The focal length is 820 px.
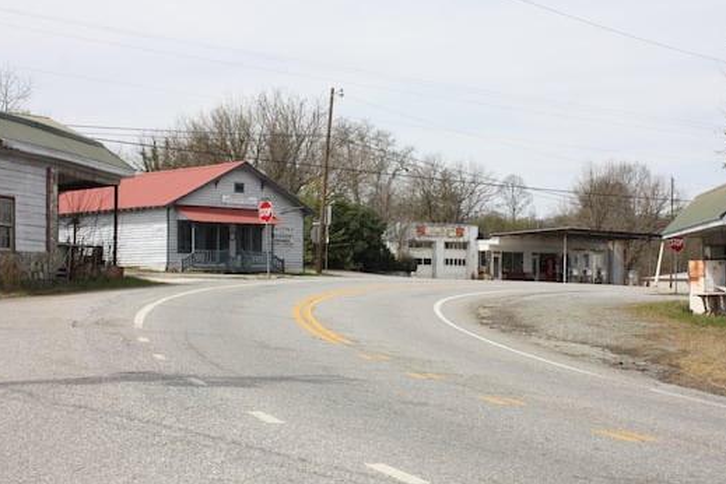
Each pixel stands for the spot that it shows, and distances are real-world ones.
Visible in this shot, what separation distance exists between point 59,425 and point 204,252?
3733 cm

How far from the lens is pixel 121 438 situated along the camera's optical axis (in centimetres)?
635

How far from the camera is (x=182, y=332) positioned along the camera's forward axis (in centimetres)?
1338

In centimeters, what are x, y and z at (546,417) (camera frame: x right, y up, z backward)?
(180, -173, -796)

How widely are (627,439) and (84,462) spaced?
4510 mm

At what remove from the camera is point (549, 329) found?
18505 millimetres

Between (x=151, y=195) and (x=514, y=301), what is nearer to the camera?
(x=514, y=301)

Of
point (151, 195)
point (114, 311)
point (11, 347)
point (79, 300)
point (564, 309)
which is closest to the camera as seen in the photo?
point (11, 347)

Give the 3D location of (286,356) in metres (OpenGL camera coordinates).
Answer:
(-1.07, -1.59, -11.42)

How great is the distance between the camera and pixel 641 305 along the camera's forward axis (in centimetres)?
2653

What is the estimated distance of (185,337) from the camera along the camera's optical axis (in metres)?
12.7

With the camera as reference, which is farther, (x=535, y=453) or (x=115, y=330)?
(x=115, y=330)

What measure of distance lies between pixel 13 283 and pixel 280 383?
49.6ft

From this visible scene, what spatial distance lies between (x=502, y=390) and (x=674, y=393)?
8.46 ft

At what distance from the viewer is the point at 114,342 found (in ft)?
38.9

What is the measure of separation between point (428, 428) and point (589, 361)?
7374mm

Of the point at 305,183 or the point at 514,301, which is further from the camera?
the point at 305,183

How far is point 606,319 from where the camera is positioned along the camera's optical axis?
21.0 metres

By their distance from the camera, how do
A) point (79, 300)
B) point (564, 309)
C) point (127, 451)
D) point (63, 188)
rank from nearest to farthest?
point (127, 451), point (79, 300), point (564, 309), point (63, 188)

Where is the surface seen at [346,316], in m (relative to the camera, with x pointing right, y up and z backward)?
(-0.38, -1.69, -18.44)

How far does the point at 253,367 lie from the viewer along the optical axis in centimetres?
1020

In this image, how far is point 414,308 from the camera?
22.2 metres

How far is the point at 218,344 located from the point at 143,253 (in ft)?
108
